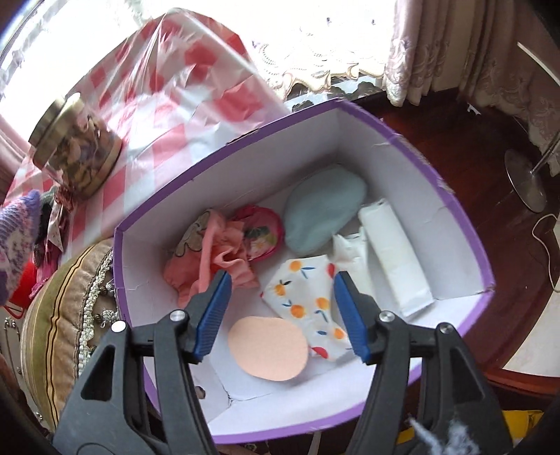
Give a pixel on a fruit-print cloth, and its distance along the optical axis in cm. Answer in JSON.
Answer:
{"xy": [304, 300], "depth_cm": 21.1}

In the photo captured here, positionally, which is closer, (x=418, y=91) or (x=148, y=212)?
(x=148, y=212)

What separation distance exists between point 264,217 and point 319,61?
2.639 feet

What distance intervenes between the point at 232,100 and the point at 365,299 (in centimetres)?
26.0

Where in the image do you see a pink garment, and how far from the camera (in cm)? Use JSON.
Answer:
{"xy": [213, 259], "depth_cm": 22.5}

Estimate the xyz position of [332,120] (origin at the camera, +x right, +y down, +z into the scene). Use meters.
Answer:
(0.054, -0.108, 0.218)

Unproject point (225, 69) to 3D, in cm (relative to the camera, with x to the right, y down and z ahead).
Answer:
(-7.9, -20.1, 23.4)

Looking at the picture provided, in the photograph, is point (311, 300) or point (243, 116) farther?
point (243, 116)

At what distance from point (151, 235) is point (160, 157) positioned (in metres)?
0.099

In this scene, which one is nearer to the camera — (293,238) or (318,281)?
(318,281)

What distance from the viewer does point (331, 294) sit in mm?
201

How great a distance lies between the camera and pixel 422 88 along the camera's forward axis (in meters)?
0.769

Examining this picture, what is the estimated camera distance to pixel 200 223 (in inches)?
9.53

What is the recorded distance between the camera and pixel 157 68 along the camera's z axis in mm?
281

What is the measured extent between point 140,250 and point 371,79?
1.244 metres

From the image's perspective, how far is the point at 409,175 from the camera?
176 millimetres

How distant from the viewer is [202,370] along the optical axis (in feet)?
0.654

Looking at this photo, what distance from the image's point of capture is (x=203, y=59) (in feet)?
0.756

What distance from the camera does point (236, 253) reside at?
0.776 feet

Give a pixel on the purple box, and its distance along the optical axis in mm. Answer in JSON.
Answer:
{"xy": [465, 224], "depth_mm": 127}
